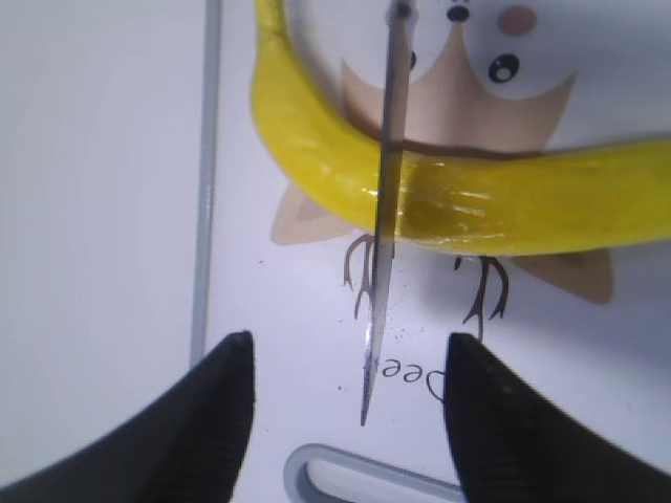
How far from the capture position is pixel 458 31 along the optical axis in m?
0.20

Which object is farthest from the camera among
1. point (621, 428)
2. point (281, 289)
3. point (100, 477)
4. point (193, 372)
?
point (281, 289)

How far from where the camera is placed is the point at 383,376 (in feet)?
0.77

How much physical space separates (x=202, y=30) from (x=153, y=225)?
0.326 ft

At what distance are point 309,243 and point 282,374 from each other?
67 mm

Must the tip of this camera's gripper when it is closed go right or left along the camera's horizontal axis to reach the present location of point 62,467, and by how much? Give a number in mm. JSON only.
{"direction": "left", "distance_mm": 38}

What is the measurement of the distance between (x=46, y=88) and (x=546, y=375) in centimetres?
28.2

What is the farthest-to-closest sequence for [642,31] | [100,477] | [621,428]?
[621,428] > [642,31] > [100,477]

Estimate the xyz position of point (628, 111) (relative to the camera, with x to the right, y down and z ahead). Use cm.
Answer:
(10.4, -4.5, 18.7)

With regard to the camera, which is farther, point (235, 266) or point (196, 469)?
point (235, 266)

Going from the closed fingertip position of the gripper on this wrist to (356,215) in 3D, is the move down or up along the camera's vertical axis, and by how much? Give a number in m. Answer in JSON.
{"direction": "up", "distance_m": 0.040}

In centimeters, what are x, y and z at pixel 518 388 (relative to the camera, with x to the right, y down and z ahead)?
(3.2, 2.7, 9.2)

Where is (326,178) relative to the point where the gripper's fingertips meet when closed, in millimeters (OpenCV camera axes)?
(-7, -54, 73)

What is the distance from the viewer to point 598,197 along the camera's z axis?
0.17 meters

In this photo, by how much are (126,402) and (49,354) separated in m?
0.06

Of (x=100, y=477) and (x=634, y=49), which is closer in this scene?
(x=100, y=477)

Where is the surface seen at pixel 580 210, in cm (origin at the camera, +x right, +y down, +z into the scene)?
(7.8, -0.8, 16.7)

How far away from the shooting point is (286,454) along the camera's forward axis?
256 millimetres

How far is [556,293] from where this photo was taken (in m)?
0.20

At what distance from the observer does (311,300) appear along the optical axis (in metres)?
0.24

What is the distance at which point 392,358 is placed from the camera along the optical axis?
0.23 meters

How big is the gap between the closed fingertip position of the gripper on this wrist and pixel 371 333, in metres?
0.11

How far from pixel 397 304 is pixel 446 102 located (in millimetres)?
87

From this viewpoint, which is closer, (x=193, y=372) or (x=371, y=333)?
(x=193, y=372)

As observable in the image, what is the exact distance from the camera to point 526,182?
17.2cm

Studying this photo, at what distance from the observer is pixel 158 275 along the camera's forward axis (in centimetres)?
27.1

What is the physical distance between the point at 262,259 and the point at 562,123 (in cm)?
14.1
